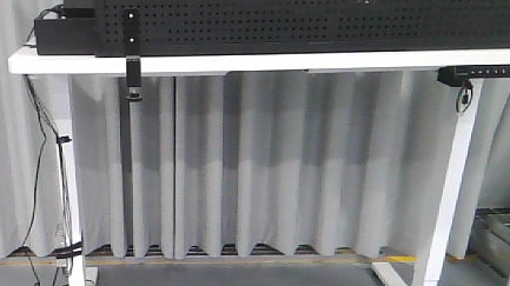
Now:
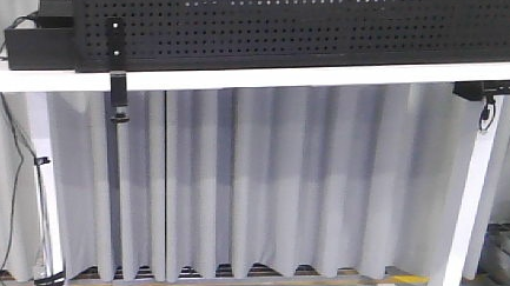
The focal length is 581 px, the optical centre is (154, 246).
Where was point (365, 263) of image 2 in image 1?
[361, 243]
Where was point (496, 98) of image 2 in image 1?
[473, 83]
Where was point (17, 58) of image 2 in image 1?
[44, 44]
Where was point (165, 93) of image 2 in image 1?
[174, 80]
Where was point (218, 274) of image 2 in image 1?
[223, 253]
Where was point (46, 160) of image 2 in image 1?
[67, 139]
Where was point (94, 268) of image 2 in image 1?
[108, 246]
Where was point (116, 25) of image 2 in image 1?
[131, 15]
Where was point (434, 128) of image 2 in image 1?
[425, 116]
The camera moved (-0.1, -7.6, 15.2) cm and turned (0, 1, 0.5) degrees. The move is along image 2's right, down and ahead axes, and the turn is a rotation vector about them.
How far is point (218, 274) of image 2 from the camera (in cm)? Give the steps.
In image 1: (223, 253)
Lens distortion: small
Without the rotation = (223, 253) rotated by (0, -1, -0.5) degrees = (213, 252)
Disparity in y = 252 - 274 = -22 px
Pixels from centre = 252 - 246 = 6 px
Depth = (focal length * move down - pixels from centre * move ahead) / disparity = (581 * (-7.6) - 6 * 15.2) / (-22) = (-4415.6 - 91.2) / (-22) = -4506.8 / (-22) = 204.9 cm
